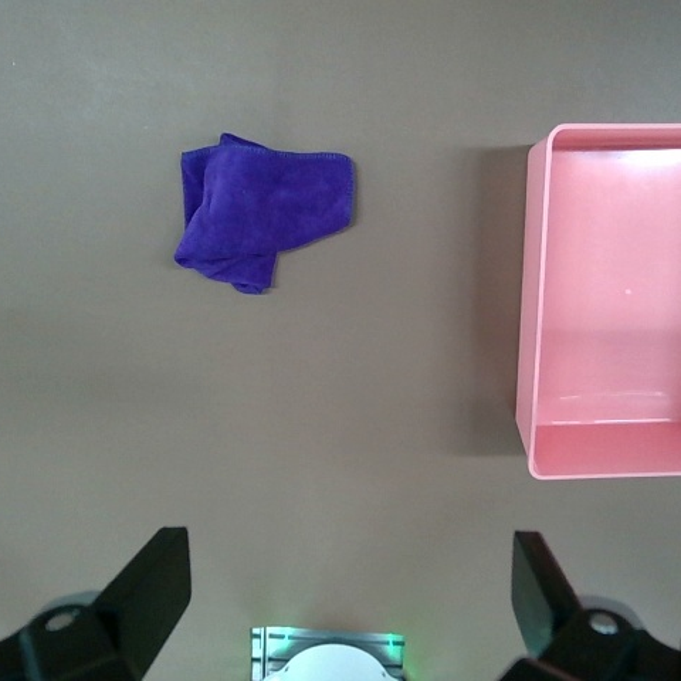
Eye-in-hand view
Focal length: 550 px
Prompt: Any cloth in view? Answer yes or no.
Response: Yes

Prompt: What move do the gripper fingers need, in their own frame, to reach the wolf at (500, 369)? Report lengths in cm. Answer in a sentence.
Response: I can't spot any wolf.

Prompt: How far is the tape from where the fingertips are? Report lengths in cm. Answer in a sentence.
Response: This photo doesn't show any tape.

